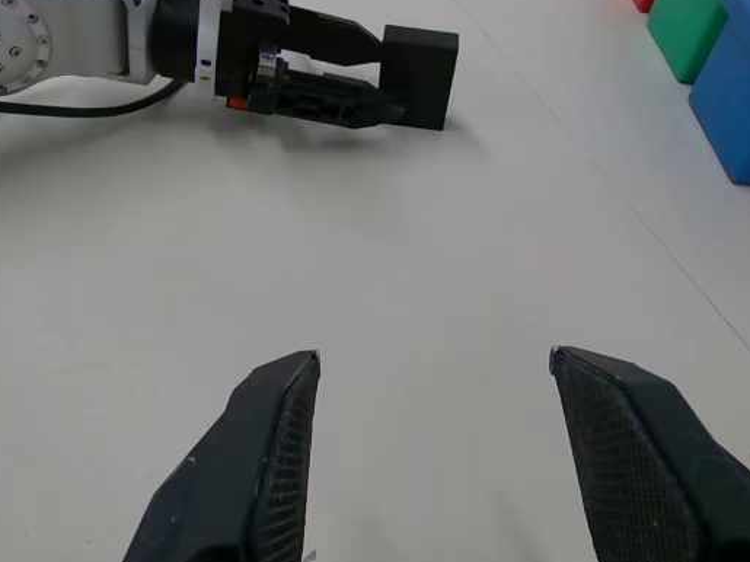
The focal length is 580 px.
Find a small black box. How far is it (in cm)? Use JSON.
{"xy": [420, 57], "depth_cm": 33.3}
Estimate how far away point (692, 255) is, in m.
0.32
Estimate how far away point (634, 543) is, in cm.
7.1
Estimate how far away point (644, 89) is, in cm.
43.1
